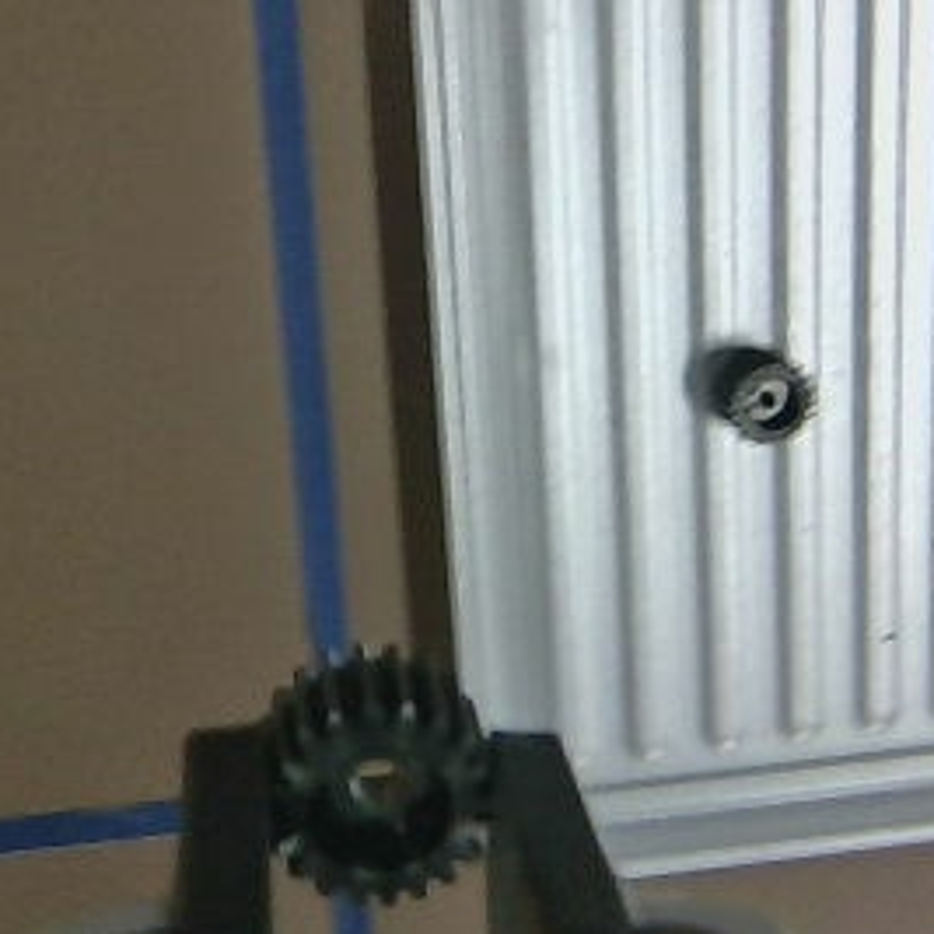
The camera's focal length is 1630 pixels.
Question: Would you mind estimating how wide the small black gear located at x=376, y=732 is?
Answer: 19 mm

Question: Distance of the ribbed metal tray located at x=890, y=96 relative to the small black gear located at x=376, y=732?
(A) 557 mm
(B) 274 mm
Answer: B

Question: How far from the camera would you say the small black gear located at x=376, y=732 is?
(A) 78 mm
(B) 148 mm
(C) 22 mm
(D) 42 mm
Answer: B

